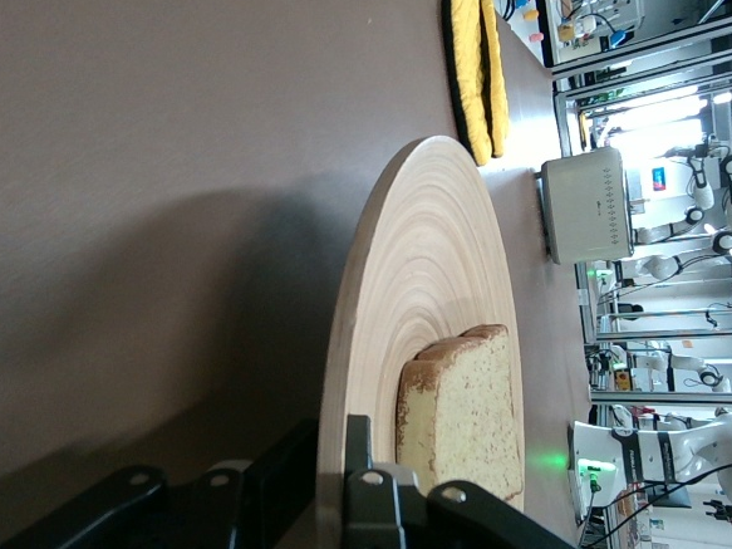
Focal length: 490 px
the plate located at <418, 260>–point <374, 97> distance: 181 millimetres
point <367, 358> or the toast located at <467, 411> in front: point <367, 358>
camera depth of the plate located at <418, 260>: 244 millimetres
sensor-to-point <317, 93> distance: 295 millimetres
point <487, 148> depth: 602 millimetres
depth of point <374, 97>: 370 millimetres
